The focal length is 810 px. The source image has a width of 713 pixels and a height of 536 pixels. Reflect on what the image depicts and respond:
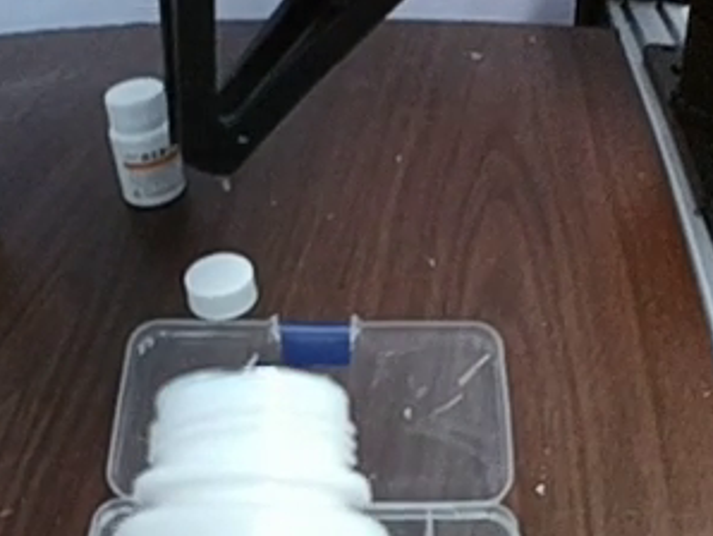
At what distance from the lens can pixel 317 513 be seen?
81 millimetres

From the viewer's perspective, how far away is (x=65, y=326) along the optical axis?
325mm

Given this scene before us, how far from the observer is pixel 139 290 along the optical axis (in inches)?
13.50

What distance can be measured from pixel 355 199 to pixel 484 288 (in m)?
0.089

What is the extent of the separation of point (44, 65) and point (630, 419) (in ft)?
1.594

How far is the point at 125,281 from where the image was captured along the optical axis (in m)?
0.349

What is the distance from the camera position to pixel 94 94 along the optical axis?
0.511m

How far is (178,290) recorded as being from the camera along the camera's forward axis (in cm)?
34.2

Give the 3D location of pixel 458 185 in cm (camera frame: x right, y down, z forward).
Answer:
(5.1, -4.1, 40.0)

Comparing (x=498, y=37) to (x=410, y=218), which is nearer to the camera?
(x=410, y=218)

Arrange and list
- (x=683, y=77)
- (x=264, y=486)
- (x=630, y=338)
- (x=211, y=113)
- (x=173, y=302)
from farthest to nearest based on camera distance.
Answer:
1. (x=683, y=77)
2. (x=173, y=302)
3. (x=630, y=338)
4. (x=211, y=113)
5. (x=264, y=486)

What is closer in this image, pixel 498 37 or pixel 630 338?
pixel 630 338

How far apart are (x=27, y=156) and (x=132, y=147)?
0.113 m

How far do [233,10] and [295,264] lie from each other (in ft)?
1.167

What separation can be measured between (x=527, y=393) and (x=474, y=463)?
4.0 centimetres

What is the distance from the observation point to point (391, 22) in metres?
0.578

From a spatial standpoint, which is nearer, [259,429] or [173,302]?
[259,429]

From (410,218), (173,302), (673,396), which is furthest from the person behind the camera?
(410,218)

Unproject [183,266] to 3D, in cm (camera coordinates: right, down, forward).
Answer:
(-7.8, -0.1, 35.5)

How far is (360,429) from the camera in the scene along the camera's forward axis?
277 millimetres

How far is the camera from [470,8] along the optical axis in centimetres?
63.6

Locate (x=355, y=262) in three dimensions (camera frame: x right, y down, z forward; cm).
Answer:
(-0.1, -0.3, 35.3)

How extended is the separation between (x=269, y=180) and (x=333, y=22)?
0.212 metres
